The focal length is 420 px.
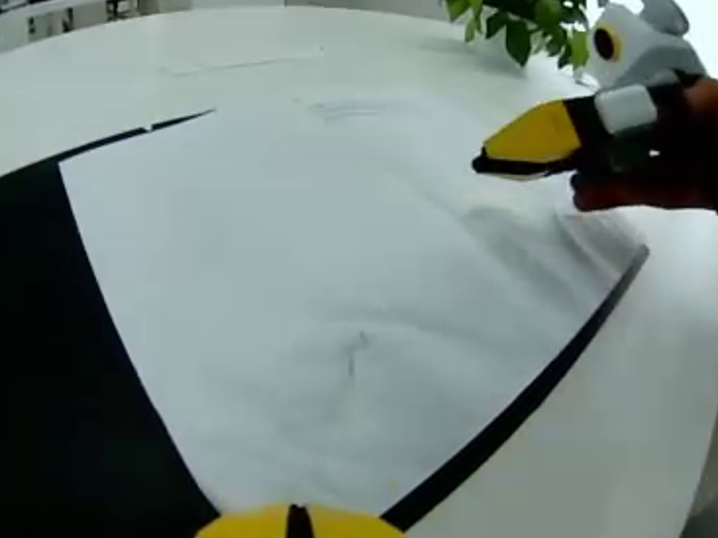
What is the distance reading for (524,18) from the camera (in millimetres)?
699

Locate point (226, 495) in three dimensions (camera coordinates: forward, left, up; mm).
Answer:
(111, 40, -71)

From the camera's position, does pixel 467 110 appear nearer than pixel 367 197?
No

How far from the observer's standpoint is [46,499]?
0.300ft

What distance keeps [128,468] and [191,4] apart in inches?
115.30

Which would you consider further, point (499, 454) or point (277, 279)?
point (277, 279)

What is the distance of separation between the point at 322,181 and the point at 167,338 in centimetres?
14.0

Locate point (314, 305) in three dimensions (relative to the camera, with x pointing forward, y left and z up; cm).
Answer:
(17.6, 1.9, -1.5)

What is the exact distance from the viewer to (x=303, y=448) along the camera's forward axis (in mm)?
128

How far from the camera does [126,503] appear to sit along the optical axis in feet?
0.33

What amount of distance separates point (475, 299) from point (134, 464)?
16.3 centimetres

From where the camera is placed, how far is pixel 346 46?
2.029 feet

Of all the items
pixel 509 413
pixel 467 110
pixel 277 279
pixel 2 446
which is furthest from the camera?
pixel 467 110

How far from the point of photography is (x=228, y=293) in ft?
0.56

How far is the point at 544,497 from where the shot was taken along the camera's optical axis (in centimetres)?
13.3

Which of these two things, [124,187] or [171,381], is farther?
[124,187]

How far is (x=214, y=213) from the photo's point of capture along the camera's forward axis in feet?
0.70

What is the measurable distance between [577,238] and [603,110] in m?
0.11

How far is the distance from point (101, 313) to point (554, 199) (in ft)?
1.02

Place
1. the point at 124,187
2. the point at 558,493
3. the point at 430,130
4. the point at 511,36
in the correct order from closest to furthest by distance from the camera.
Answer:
the point at 558,493 → the point at 124,187 → the point at 430,130 → the point at 511,36

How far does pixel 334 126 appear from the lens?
312mm

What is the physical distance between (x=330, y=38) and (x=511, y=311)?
0.65m

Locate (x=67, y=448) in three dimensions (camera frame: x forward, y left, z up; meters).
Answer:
(0.107, 0.100, -0.061)
